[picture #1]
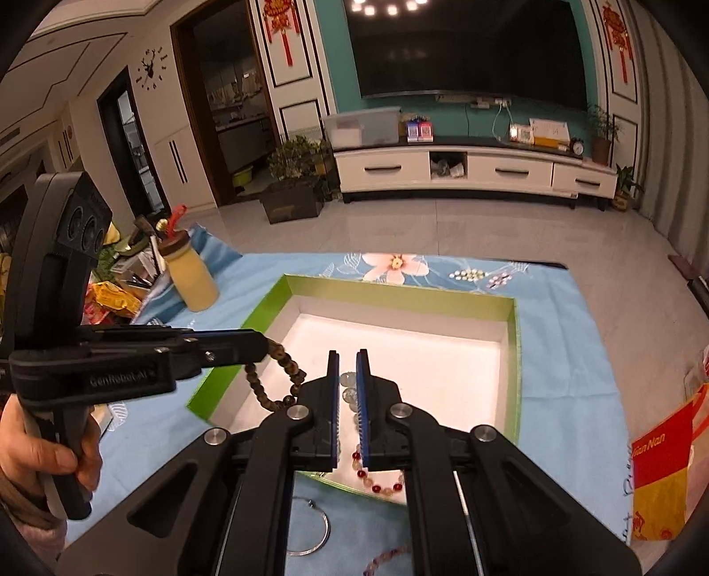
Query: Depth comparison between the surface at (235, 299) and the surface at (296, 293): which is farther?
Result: The surface at (235, 299)
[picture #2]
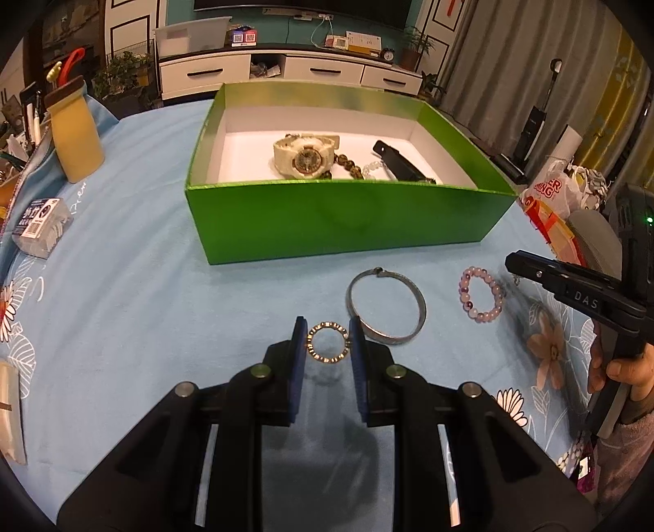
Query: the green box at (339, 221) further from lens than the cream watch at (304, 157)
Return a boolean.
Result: False
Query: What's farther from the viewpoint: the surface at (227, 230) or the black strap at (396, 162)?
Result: The black strap at (396, 162)
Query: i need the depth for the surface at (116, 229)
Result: Around 0.17 m
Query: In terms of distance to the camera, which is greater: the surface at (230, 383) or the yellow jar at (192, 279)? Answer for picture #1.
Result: The yellow jar at (192, 279)
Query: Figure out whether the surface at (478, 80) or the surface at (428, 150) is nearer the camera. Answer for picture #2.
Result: The surface at (428, 150)
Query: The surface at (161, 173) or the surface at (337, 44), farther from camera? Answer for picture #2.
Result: The surface at (337, 44)
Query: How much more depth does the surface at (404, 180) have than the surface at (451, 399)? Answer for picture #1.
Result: Around 1.37 m
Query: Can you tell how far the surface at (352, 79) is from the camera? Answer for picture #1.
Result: Around 1.50 m
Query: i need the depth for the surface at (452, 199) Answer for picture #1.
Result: Around 1.65 m
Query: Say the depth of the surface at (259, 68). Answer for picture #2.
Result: Around 1.30 m
